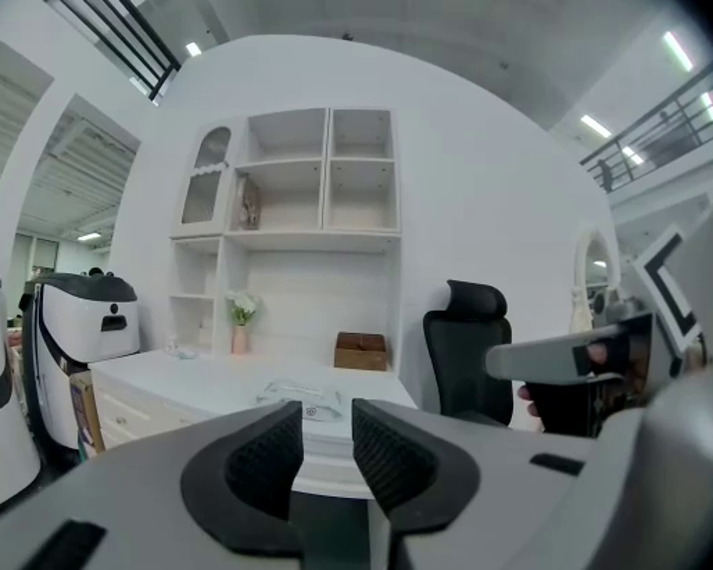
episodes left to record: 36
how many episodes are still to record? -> 36 episodes
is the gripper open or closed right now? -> Open, nothing between the jaws
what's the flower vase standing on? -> A white desk with a hutch
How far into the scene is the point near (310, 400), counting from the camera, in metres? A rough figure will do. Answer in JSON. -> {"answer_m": 0.38}
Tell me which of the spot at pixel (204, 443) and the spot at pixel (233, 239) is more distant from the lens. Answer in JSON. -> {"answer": "spot at pixel (233, 239)"}
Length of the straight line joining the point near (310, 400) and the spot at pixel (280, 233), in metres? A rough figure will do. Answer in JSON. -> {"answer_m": 0.60}
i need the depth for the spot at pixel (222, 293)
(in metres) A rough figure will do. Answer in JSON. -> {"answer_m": 0.74}
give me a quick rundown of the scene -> Wrist view of an open gripper facing a white desk with a shelved hutch against a white wall. There's a vase of flowers, a brown wooden box and a white plastic packet on the desk, with a black office chair to the right. White robot-like machines stand on the left, and there are upper-level railings up top.
